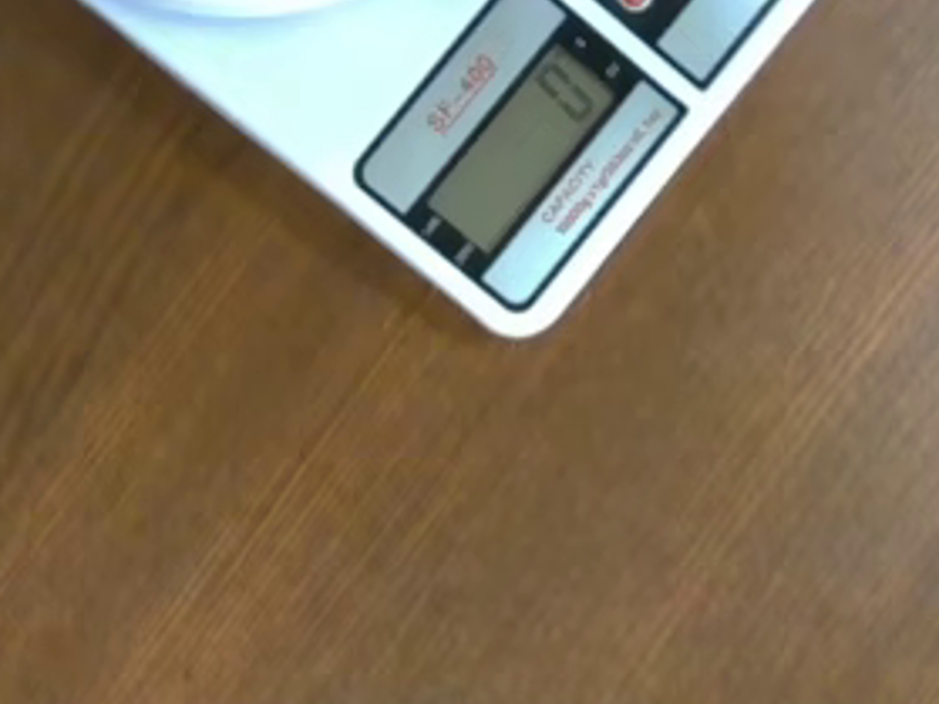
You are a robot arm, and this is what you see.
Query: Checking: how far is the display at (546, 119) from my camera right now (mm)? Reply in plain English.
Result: The depth of the display at (546, 119) is 274mm.
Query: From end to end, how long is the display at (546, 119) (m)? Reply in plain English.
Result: Physically, the display at (546, 119) is about 0.052m in length.
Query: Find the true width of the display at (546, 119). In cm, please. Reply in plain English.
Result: The physical width of the display at (546, 119) comes out to 2.1cm.
